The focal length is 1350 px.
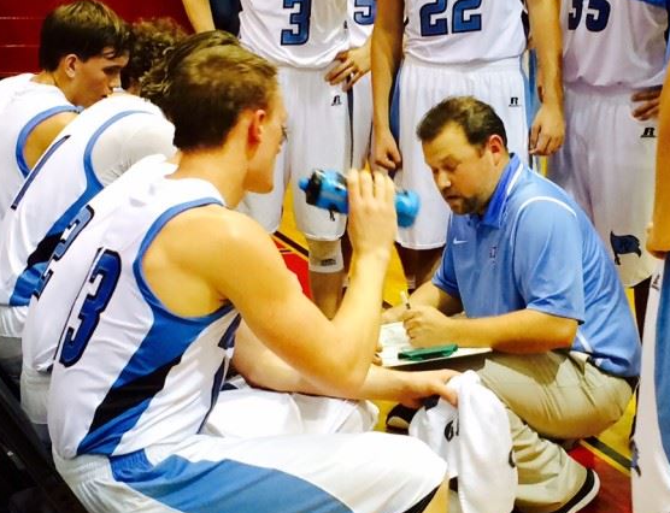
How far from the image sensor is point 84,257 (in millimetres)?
2643

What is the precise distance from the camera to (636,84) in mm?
4221

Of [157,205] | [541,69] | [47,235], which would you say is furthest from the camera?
[541,69]

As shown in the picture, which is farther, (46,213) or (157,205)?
(46,213)

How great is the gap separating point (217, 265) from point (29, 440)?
52cm

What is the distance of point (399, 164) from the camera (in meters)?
4.78

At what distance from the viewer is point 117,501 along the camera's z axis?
2535 millimetres

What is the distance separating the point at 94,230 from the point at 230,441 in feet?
1.62

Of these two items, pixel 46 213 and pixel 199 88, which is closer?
pixel 199 88

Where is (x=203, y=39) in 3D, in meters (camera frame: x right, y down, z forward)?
(-0.28, -0.47, 2.92)

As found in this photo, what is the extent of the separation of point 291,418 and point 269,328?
0.47 metres

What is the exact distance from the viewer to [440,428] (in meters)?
3.12

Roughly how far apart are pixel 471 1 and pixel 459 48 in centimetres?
17

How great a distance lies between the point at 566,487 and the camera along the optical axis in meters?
3.69

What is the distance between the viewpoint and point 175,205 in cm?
245

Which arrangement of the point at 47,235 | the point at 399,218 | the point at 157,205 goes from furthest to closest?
the point at 47,235 → the point at 399,218 → the point at 157,205

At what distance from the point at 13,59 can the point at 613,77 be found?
925cm

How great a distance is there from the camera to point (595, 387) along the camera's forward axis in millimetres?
3684

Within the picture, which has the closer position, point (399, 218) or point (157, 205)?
point (157, 205)

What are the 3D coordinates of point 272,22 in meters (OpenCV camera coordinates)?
(-0.23, -0.88, 5.10)

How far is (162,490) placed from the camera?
2.51 meters

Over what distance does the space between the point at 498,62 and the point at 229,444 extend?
243 centimetres

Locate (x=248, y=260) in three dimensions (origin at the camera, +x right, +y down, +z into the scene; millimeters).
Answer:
(-152, 7, 2400)
